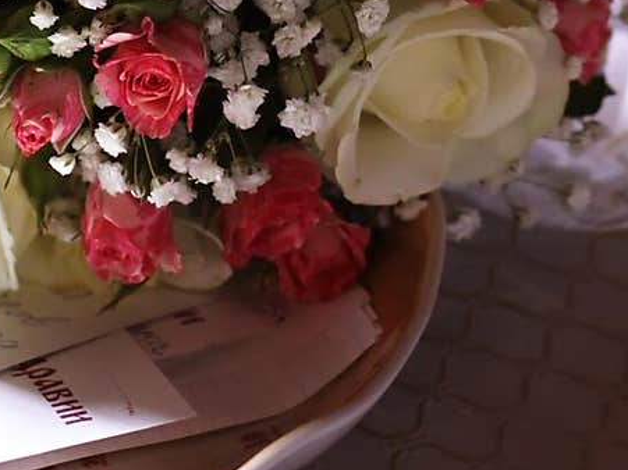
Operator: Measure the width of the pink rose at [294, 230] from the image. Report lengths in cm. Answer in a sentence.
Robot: That'd be about 3.0 centimeters.
